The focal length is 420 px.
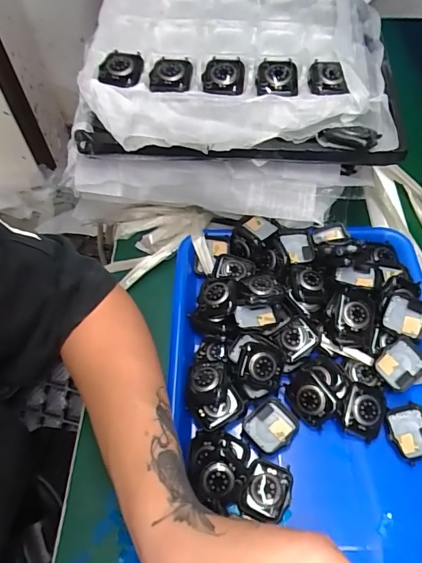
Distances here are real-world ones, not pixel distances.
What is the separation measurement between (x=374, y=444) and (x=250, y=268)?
0.658 ft

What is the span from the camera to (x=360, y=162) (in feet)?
1.288

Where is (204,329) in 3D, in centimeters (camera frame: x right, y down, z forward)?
(-0.6, 4.6, 39.9)

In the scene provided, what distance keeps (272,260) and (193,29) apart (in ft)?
0.829

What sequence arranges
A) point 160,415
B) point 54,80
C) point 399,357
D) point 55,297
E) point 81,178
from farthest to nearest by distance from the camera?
point 54,80 → point 81,178 → point 399,357 → point 55,297 → point 160,415

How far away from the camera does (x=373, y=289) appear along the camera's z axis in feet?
1.272

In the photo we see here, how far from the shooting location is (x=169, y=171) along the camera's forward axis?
42.1 centimetres

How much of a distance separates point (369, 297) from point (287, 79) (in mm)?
214

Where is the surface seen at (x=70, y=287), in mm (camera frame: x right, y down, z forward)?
(-109, 5, 330)

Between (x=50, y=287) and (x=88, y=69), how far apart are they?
8.58 inches

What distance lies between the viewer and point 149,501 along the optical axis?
0.719 ft

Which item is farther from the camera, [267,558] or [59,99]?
[59,99]

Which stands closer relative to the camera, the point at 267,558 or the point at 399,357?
the point at 267,558

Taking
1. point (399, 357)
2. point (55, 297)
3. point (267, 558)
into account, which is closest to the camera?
point (267, 558)

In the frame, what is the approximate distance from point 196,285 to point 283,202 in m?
0.126

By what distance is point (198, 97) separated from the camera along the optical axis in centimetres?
38.4

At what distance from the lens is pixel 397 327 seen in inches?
15.09

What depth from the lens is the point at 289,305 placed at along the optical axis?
403 mm

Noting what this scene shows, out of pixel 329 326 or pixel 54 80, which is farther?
pixel 54 80

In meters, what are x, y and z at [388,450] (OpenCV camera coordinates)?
(0.150, 0.143, 0.346)

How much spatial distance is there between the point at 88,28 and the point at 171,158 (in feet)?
3.783

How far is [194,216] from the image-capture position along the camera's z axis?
48.5 cm

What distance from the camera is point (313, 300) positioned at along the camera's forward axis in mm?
402
